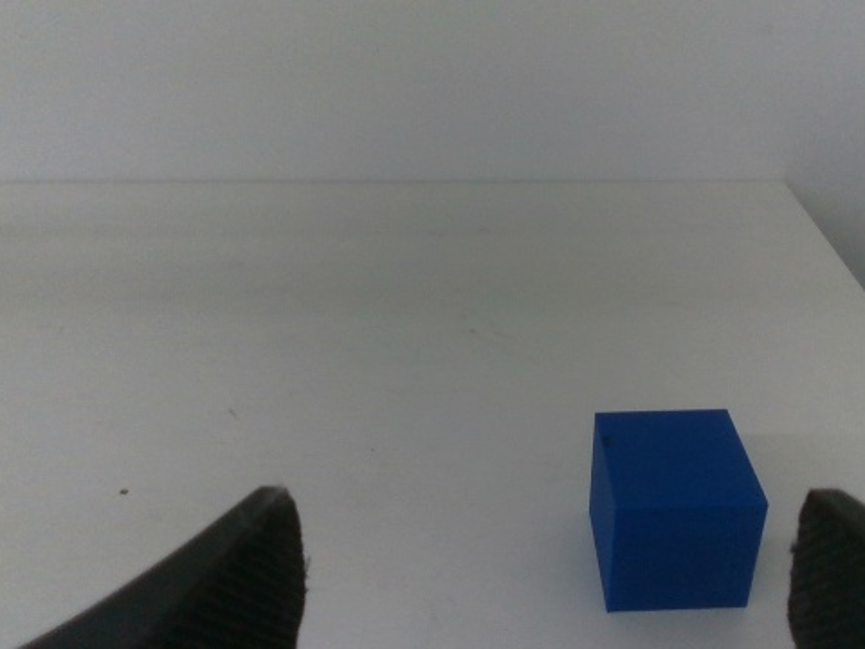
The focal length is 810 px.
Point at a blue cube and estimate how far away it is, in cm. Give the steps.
Position in the image: (674, 509)
Edges: (675, 412), (681, 608)
Apparent span = sqrt((681 - 675)**2 + (608 - 412)**2) = 196 px
Physical span ~ 6.7 cm
Distance from the camera = focal length * physical span / apparent span = 810 * 6.7 / 196 = 27.7 cm
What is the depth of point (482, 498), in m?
0.335
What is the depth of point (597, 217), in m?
0.578
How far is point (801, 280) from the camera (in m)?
0.490
